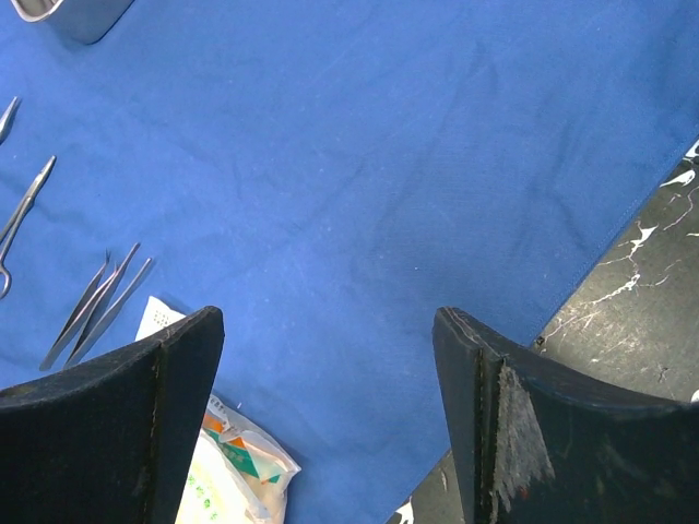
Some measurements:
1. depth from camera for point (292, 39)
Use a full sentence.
In this image, the depth of point (292, 39) is roughly 11.8 inches.
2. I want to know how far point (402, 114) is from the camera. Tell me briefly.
From the lens, point (402, 114) is about 10.5 inches away.
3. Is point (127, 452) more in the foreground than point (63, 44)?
yep
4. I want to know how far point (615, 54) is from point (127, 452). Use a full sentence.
Taking depth into account, point (615, 54) and point (127, 452) are 11.1 inches apart.
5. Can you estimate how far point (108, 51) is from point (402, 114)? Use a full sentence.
The vector from point (402, 114) to point (108, 51) has a length of 10.7 inches.
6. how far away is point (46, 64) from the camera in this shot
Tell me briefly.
The distance from the camera to point (46, 64) is 15.2 inches.
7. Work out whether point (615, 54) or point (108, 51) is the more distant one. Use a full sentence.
In terms of distance to the camera, between point (615, 54) and point (108, 51) the larger belongs to point (108, 51).
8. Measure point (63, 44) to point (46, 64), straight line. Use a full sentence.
The direct distance between point (63, 44) and point (46, 64) works out to 1.0 inches.
